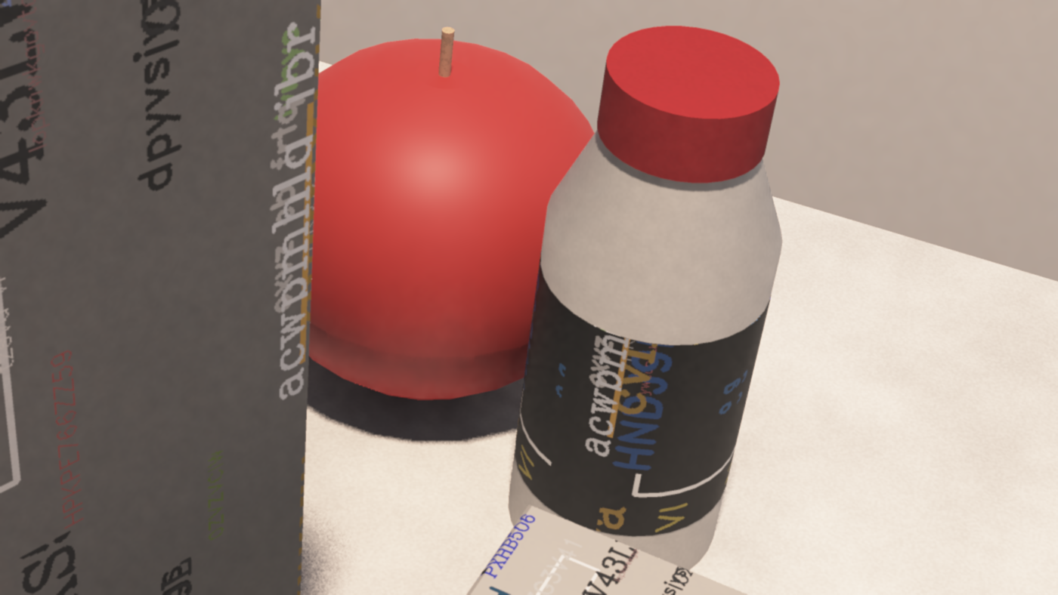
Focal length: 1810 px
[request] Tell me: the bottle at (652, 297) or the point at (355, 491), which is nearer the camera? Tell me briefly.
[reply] The bottle at (652, 297) is nearer.
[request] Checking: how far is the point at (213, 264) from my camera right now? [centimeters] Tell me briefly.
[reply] 24.0 cm from the camera.
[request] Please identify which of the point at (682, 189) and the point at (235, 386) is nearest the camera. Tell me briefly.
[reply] The closer one is the point at (235, 386).
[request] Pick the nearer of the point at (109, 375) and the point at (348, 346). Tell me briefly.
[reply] the point at (109, 375)
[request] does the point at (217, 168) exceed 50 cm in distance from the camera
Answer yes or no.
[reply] no
